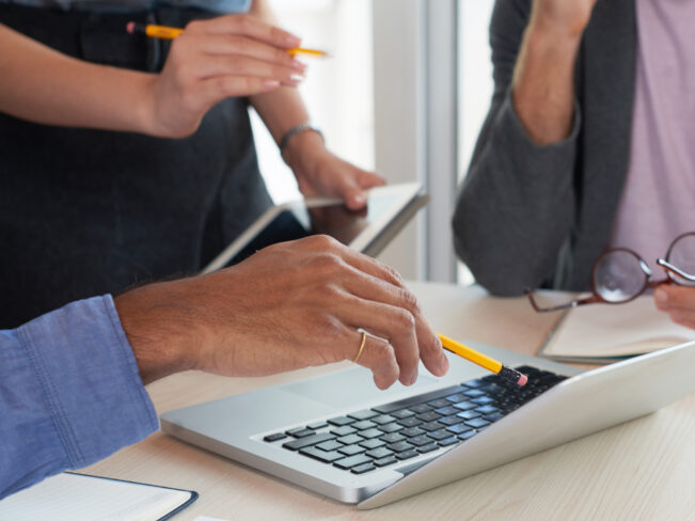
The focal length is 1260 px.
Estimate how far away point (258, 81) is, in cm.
129.5
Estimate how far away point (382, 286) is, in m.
0.968
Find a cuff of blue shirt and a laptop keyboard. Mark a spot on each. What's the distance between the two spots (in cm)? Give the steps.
Cuff of blue shirt: pixel (89, 380), depth ≈ 91.2 cm
Laptop keyboard: pixel (413, 423), depth ≈ 102.7 cm
Offset across the image ≈ 24.0 cm
Depth offset = 102.7 - 91.2 = 11.5 cm
Total distance = √(offset across the image² + depth offset²) = √(24.0² + 11.5²) = 26.6 cm
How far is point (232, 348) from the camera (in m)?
0.940
